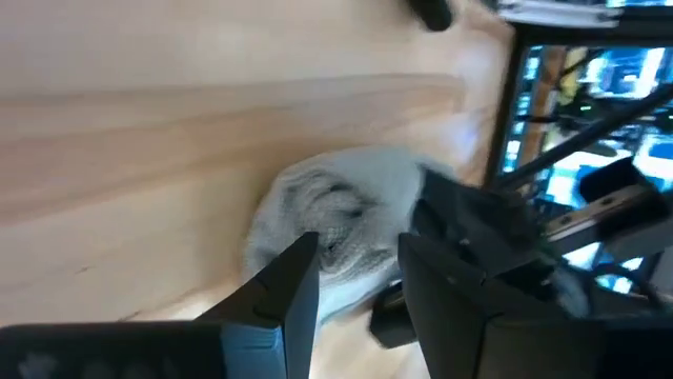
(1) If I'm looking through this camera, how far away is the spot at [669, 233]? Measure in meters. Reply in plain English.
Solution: In this image, the depth of the spot at [669, 233] is roughly 0.161 m.
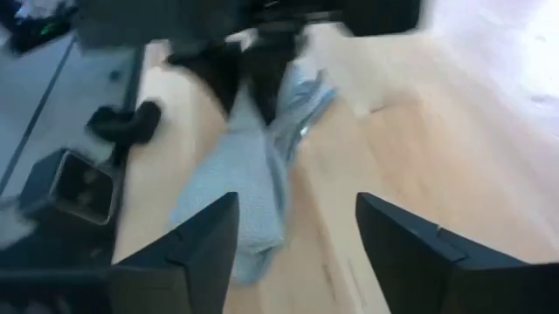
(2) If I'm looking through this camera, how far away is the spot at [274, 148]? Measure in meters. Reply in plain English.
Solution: In this image, the depth of the spot at [274, 148] is roughly 0.191 m.
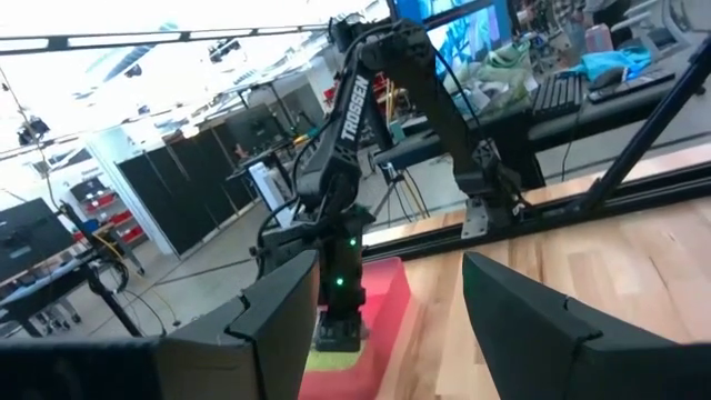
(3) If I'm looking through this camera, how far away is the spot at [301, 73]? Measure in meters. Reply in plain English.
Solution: In this image, the depth of the spot at [301, 73] is roughly 5.188 m.
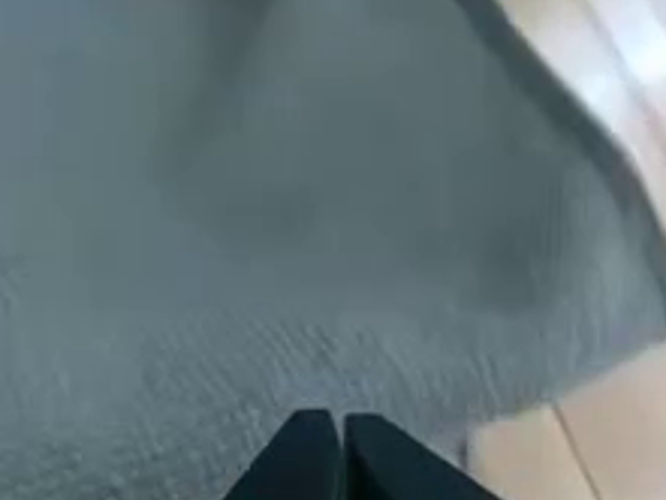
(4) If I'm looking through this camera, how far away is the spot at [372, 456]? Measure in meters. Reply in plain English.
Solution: In this image, the depth of the spot at [372, 456] is roughly 0.093 m.
